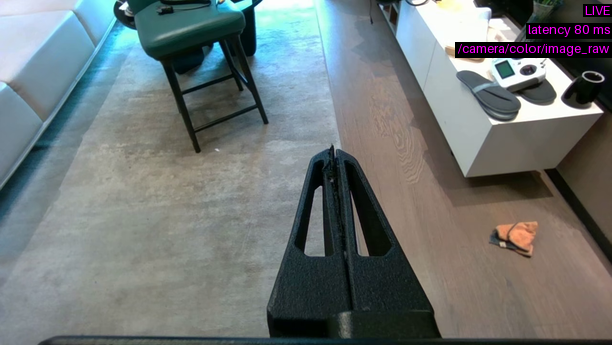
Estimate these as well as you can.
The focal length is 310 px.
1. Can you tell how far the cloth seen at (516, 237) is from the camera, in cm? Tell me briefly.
118 centimeters.
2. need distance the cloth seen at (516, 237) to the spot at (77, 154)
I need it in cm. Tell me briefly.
~221 centimeters
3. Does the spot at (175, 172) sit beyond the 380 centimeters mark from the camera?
No
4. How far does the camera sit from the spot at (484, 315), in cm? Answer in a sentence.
It's roughly 106 centimeters from the lens.
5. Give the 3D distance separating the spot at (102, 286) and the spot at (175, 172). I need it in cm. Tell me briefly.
Estimated: 60 centimeters.
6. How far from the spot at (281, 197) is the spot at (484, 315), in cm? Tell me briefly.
Close to 91 centimeters.
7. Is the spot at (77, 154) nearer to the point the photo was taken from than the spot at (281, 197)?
No
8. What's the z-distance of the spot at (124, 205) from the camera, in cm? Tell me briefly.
Looks like 147 centimeters.
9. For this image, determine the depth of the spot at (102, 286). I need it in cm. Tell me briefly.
Close to 123 centimeters.
